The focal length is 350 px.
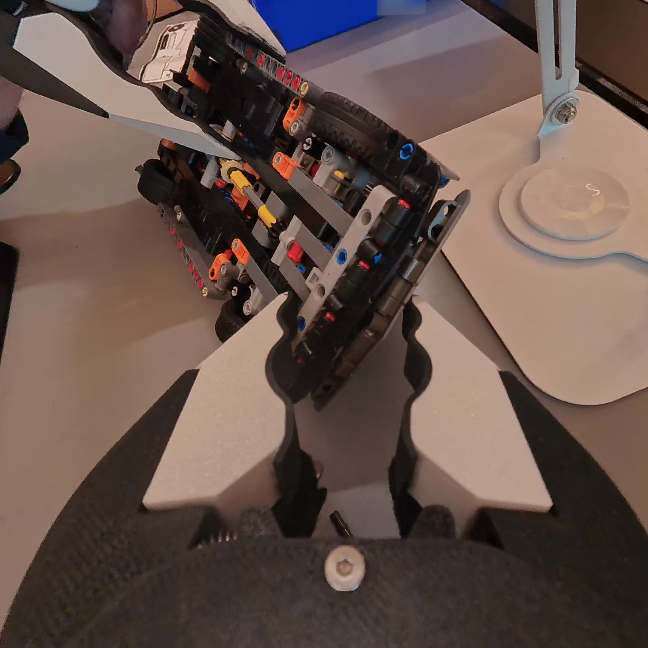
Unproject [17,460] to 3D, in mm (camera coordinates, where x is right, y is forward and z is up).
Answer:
(-189, 231, -85)

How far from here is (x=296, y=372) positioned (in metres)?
0.143

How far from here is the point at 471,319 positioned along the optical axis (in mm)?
199

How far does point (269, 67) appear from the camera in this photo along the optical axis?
0.171 meters

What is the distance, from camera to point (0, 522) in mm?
214

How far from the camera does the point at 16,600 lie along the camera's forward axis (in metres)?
0.052

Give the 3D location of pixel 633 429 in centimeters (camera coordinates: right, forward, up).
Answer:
(14.9, 15.2, -5.0)

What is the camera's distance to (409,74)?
1.078ft

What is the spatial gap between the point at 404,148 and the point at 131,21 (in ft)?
0.663

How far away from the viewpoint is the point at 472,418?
75 mm

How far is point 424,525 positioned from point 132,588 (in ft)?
0.143

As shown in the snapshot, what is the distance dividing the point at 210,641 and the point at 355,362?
0.099 metres

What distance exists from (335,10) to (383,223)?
0.398m

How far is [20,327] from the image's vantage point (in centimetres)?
28.9

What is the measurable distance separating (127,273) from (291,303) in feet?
0.724

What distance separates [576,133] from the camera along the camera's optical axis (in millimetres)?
238

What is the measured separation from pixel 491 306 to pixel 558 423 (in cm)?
13.6

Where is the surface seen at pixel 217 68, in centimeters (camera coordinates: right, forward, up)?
(-5.9, 20.5, 14.6)
